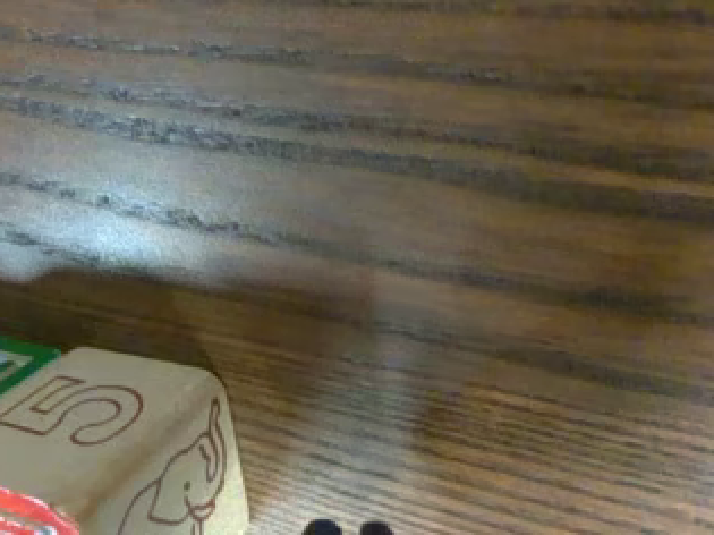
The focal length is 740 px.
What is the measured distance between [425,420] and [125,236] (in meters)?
0.048

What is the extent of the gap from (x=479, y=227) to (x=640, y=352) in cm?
2.1

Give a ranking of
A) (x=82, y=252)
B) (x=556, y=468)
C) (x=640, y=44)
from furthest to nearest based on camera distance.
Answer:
(x=82, y=252)
(x=556, y=468)
(x=640, y=44)

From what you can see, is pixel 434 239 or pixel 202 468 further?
pixel 202 468

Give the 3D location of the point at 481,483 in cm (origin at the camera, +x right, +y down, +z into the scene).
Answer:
(1.6, 2.8, 9.3)

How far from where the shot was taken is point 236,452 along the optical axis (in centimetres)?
11.0

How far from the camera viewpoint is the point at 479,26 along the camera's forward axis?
0.070 metres

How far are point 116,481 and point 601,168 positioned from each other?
0.066 meters

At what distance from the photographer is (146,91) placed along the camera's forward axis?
0.091m

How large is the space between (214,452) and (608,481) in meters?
0.053

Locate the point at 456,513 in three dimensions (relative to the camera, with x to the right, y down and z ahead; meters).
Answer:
(0.013, 0.033, 0.097)

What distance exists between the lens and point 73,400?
4.01 inches

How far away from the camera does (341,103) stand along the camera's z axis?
80 mm

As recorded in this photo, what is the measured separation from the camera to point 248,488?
11.4 centimetres

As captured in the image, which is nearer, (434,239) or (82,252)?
(434,239)

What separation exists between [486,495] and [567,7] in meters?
0.059

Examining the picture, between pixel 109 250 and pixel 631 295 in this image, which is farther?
pixel 109 250

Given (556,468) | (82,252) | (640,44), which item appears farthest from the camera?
(82,252)

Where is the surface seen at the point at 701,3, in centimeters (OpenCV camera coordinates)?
(2.9, -2.2, 6.2)

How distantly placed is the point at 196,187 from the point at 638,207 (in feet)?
0.172

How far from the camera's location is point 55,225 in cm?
10.8

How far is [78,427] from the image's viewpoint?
0.313ft

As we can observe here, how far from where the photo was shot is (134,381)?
0.344 feet
